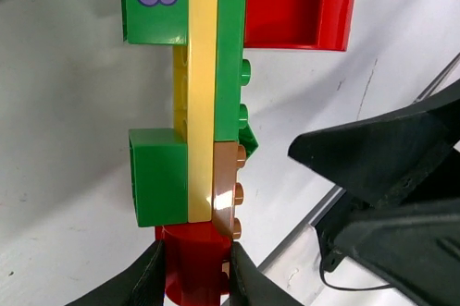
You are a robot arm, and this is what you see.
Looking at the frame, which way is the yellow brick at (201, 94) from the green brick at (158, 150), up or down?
up
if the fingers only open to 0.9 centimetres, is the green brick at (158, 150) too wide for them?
yes
